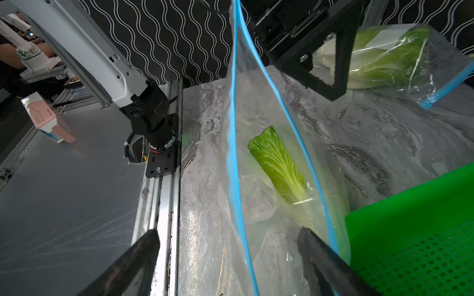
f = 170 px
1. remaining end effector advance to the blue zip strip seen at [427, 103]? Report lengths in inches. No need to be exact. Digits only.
10
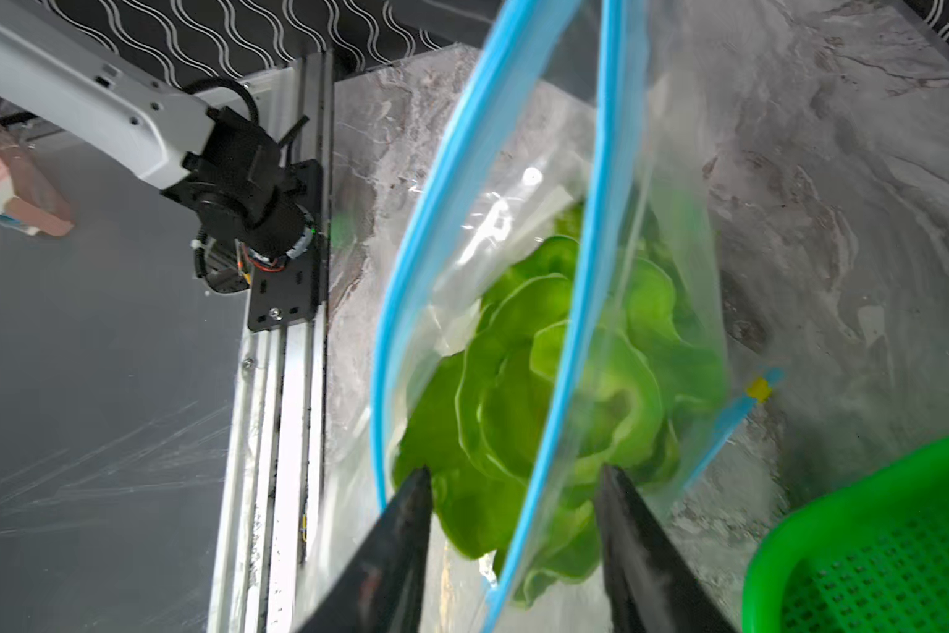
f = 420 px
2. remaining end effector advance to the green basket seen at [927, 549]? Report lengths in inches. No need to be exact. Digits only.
4
